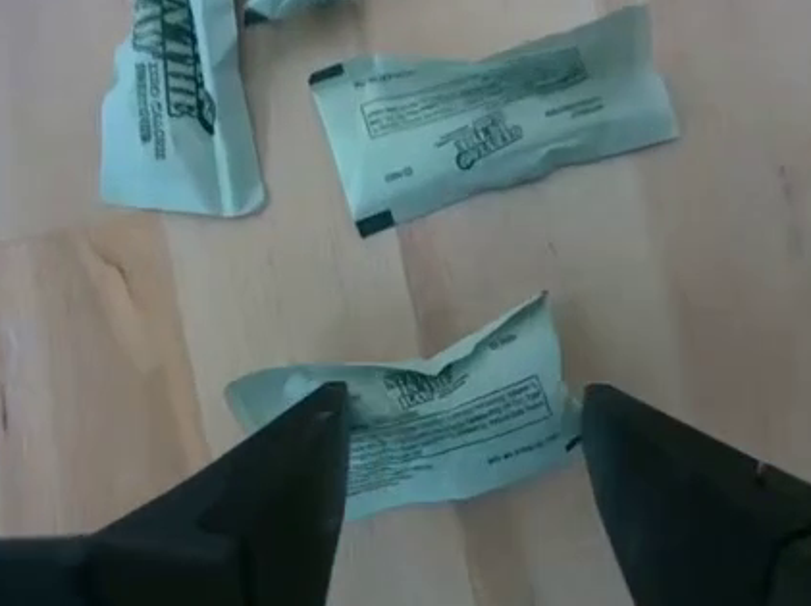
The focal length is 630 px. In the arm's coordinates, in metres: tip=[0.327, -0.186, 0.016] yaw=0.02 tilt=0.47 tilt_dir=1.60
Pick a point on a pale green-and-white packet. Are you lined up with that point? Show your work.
Pale green-and-white packet: pixel (465, 414)
Spot straight below the gripper: (468, 409)
Offset right in the picture ≈ -0.001 m
Offset up in the picture ≈ -0.001 m
Picture right, in the arm's axes = (cos(yaw), sin(yaw)) = (cos(0.02), sin(0.02)) = (1.000, 0.020)
Picture up, in the arm's axes = (-sin(yaw), cos(yaw)) = (-0.020, 1.000)
Move = offset right × picture right + offset up × picture up = -0.001 × (1.000, 0.020) + (-0.001) × (-0.020, 1.000) = (-0.001, -0.001) m
Goal = tip + move = (0.327, -0.186) + (-0.001, -0.001) = (0.326, -0.187) m
Distance to move = √((-0.001)² + (-0.001)²) = 0.001 m
Lined up (within 0.02 m)? 0.001 < 0.02, so yes
